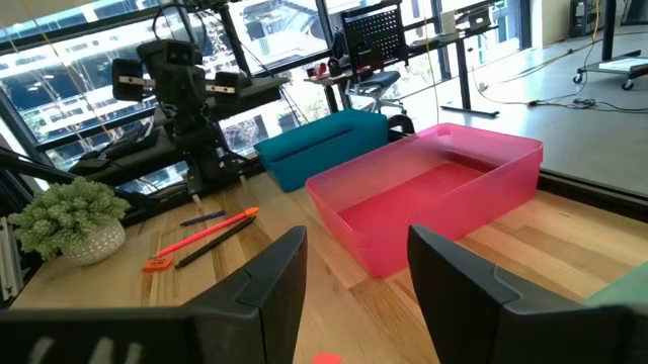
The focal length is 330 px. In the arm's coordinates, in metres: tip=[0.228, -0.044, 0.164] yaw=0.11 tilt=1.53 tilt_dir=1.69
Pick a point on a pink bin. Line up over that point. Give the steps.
Pink bin: at (441, 181)
Where the gripper would land: below the picture
Error right in the picture ≈ 0.119 m
Error up in the picture ≈ 0.375 m
Picture right, in the arm's axes = (cos(yaw), sin(yaw)) = (cos(0.11), sin(0.11)) = (0.994, 0.110)
Picture up, in the arm's axes = (-sin(yaw), cos(yaw)) = (-0.110, 0.994)
Move = error right × picture right + error up × picture up = 0.119 × (0.994, 0.110) + 0.375 × (-0.110, 0.994) = (0.077, 0.386) m
Target = tip + move = (0.228, -0.044) + (0.077, 0.386) = (0.305, 0.342) m
Length of the move = √(0.077² + 0.386²) = 0.394 m
Lined up to begin with (within 0.02 m)? 0.394 ≥ 0.02, so no
